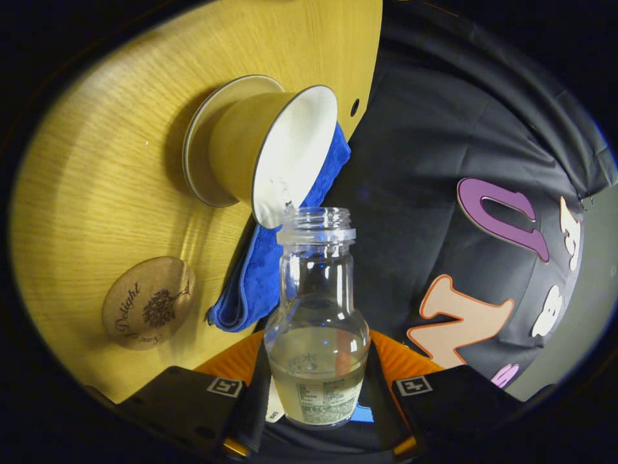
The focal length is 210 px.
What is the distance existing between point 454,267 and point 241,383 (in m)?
0.534

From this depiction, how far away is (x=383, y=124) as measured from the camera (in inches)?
18.81

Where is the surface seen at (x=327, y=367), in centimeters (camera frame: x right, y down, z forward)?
(0.8, 7.5, 8.1)

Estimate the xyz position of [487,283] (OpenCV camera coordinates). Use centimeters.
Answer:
(47.9, 15.6, 38.0)

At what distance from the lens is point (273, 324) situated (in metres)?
0.101

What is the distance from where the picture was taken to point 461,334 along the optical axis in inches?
14.64

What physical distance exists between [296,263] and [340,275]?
0.86 inches

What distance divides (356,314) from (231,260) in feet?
0.615

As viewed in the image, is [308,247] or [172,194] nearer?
[308,247]

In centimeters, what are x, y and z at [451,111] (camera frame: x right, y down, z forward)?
(43.3, -43.6, 41.4)

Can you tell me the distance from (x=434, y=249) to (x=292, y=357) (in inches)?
18.87

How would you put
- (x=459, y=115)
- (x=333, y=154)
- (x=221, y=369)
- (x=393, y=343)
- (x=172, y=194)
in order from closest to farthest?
(x=221, y=369) → (x=393, y=343) → (x=172, y=194) → (x=333, y=154) → (x=459, y=115)

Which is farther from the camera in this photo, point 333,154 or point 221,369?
point 333,154

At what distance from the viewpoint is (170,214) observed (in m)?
0.127

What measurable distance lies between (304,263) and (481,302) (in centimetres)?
57.4

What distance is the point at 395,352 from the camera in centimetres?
9.0

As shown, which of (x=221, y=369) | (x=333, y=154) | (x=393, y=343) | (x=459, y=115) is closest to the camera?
(x=221, y=369)

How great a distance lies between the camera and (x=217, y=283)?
23.2 centimetres

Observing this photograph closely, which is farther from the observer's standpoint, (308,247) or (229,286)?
(229,286)

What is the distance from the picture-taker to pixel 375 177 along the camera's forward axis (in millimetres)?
488

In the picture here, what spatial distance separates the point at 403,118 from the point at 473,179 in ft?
0.932

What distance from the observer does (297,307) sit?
97 millimetres

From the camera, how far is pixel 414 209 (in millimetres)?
458
